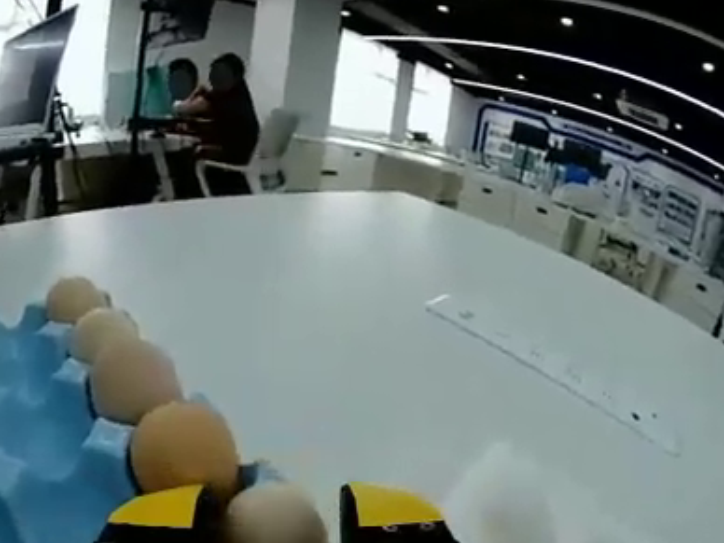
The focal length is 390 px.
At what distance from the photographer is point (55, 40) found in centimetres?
44.5

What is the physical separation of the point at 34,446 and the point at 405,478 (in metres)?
0.183

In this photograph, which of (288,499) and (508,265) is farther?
(508,265)

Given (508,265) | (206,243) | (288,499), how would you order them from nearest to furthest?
(288,499)
(206,243)
(508,265)

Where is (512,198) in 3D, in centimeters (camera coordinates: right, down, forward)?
(104.1, -49.9, 253.6)

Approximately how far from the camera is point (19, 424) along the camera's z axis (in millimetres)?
111

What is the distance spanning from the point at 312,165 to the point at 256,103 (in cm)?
108.0

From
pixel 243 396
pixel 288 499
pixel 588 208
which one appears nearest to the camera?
pixel 288 499

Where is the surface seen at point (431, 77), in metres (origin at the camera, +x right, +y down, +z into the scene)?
(1.387, -3.422, 6.372)

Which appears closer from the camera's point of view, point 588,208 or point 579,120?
point 588,208

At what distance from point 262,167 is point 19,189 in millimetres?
1409

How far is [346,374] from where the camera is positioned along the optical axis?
0.270m

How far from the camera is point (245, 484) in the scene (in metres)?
0.129

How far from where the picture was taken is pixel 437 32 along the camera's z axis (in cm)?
543.0

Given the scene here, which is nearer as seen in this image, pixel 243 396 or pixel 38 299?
pixel 243 396

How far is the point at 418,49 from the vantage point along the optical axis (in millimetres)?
6190

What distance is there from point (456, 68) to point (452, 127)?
1.193 metres

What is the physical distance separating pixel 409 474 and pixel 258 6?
5222 mm

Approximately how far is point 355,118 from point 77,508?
6.652 meters

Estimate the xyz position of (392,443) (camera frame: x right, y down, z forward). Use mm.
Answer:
(21, 99, 215)

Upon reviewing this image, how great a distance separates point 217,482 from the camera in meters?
0.111

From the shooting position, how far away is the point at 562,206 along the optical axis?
2.411 metres

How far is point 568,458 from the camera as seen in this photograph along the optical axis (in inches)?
8.90
